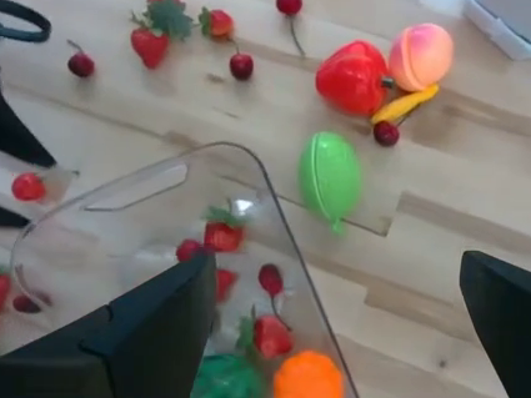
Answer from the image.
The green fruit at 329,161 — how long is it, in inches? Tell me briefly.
The maximum extent of the green fruit at 329,161 is roughly 2.8 inches.
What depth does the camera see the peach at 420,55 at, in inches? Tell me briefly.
The depth of the peach at 420,55 is 13.1 inches.
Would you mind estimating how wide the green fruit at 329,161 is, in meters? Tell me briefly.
The breadth of the green fruit at 329,161 is about 0.047 meters.
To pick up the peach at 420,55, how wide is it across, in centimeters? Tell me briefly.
To grasp the peach at 420,55, the gripper must open about 5.2 centimeters.
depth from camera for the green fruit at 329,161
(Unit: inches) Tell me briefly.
The range from the camera to the green fruit at 329,161 is 12.4 inches.
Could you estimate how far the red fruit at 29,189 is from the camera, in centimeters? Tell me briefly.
The estimated depth of the red fruit at 29,189 from the camera is 35.6 centimeters.
